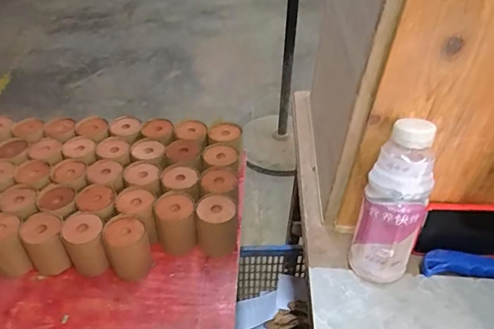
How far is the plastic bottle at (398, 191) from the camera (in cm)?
46.9
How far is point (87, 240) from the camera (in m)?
0.792
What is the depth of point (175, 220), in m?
0.824
